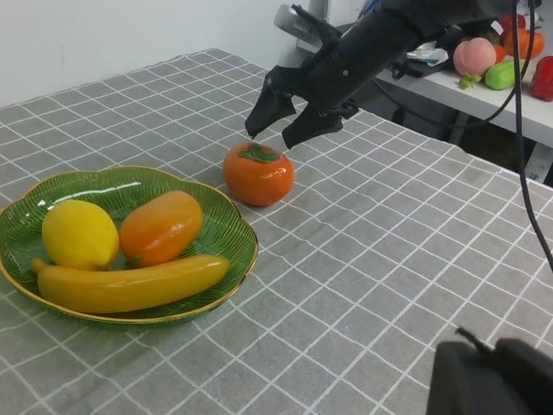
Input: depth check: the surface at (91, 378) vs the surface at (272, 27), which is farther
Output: The surface at (272, 27)
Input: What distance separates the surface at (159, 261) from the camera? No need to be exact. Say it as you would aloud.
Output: Sixty-one centimetres
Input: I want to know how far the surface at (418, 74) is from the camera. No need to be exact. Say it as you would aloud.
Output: One hundred thirty-four centimetres
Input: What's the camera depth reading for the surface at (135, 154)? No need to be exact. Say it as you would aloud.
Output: Eighty-five centimetres
